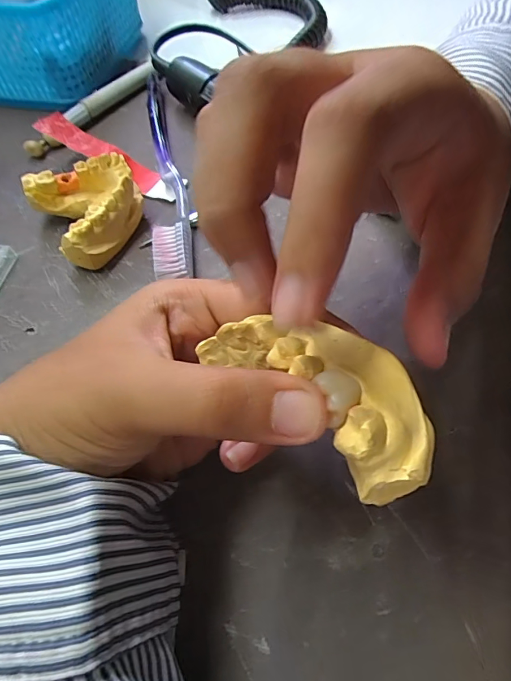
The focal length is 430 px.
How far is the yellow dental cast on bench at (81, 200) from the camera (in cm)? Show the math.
Edges: (41, 171), (104, 267)
Physical size ~ 6.1 cm
Size in pixels = sqrt((104 - 41)**2 + (267 - 171)**2) = 115 px
Depth = focal length * physical size / size in pixels = 430 * 6.1 / 115 = 22.8 cm
